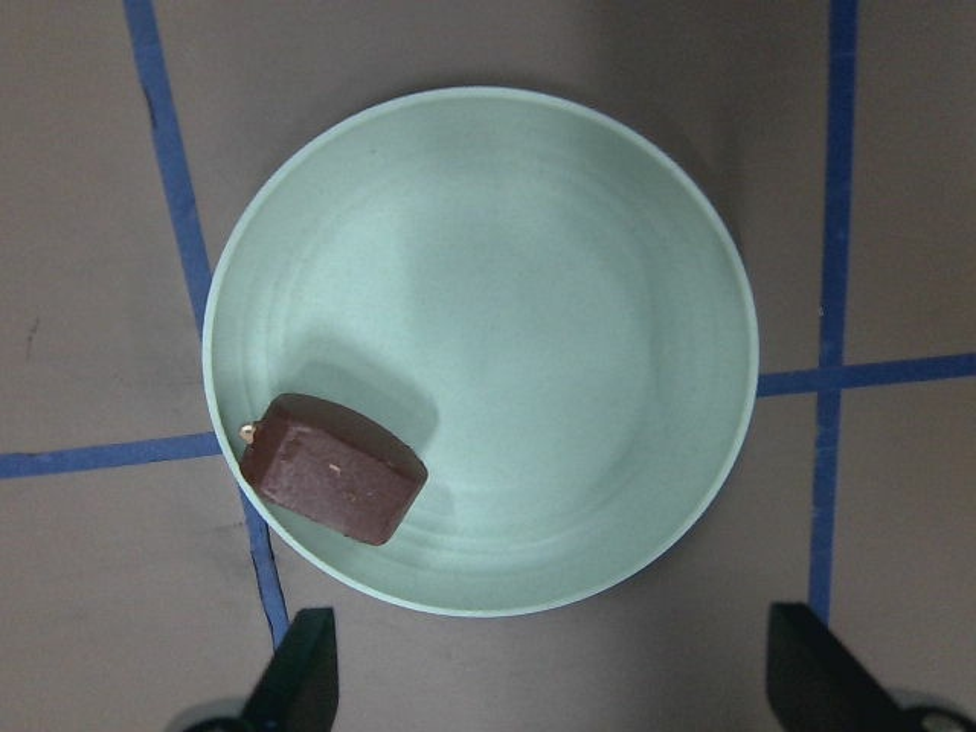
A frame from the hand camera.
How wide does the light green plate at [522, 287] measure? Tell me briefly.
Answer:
0.197 m
